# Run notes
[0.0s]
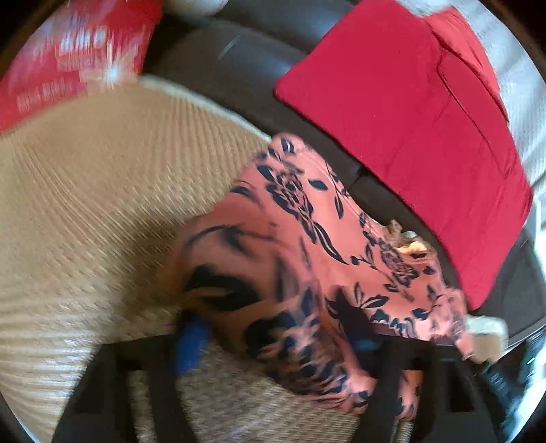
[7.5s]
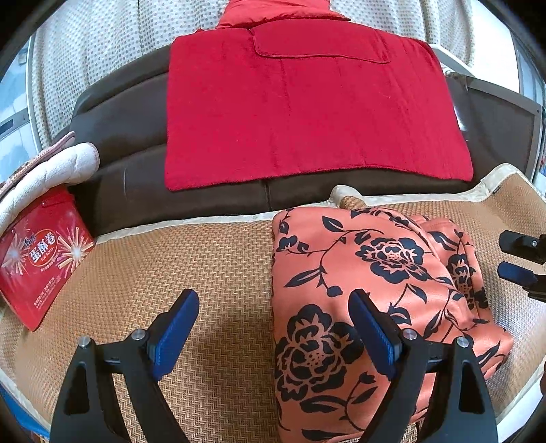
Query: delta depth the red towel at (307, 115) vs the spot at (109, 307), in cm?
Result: 19.5 cm
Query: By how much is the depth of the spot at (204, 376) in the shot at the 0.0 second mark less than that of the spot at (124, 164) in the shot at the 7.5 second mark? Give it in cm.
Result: 36.5 cm
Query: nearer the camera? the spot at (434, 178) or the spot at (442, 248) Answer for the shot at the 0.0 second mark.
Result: The spot at (434, 178)
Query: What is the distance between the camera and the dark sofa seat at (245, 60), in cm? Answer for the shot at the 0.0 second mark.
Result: 26.0 cm
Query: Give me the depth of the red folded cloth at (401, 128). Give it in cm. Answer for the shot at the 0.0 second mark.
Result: 29.6 cm
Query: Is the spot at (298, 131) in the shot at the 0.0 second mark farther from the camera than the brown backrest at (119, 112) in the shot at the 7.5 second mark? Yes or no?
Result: No
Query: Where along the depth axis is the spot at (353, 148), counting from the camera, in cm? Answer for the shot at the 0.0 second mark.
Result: 31.4 cm
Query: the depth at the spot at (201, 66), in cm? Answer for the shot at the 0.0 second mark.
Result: 26.1 cm
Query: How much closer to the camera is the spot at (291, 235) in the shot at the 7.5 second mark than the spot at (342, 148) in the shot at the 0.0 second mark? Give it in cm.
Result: 5.2 cm
